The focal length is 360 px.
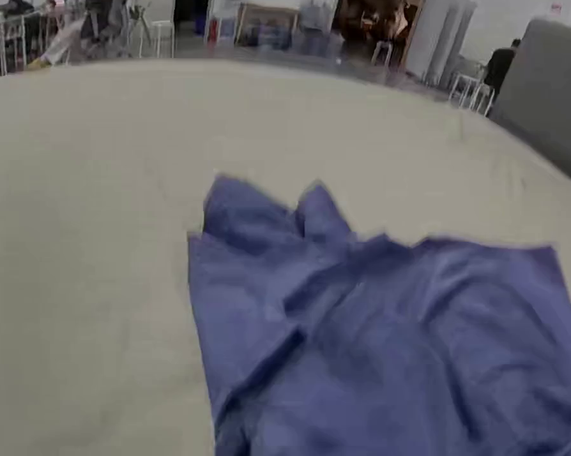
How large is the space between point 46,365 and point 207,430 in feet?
0.481

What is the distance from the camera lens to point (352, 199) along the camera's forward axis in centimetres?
58.9

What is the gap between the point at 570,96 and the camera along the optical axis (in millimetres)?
962

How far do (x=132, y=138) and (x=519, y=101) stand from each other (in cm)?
134.6

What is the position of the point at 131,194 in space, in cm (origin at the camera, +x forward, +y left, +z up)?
(49.2, 21.6, 5.6)

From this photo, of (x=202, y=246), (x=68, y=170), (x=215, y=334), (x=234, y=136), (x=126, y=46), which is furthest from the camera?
(x=126, y=46)

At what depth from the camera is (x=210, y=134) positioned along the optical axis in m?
0.768

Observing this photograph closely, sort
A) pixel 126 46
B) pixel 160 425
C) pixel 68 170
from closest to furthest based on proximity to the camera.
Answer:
pixel 160 425
pixel 68 170
pixel 126 46

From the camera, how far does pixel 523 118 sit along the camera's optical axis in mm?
1189

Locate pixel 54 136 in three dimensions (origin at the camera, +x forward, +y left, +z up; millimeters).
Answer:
(687, 490, 223)

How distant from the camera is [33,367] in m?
0.239

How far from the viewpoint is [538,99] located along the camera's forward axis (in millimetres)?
1109

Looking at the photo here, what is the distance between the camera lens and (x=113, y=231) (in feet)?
1.344

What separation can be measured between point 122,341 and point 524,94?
1526 millimetres

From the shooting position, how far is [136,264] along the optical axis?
0.364 m

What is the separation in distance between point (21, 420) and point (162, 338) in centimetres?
13.6

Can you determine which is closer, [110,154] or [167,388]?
[167,388]

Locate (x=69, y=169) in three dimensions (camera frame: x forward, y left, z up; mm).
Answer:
(547, 356, 116)

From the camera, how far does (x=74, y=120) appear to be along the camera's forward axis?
790 millimetres

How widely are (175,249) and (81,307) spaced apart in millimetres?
125

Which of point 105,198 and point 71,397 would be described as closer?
point 71,397

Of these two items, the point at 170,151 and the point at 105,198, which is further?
the point at 170,151

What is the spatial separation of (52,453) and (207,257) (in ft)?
0.791
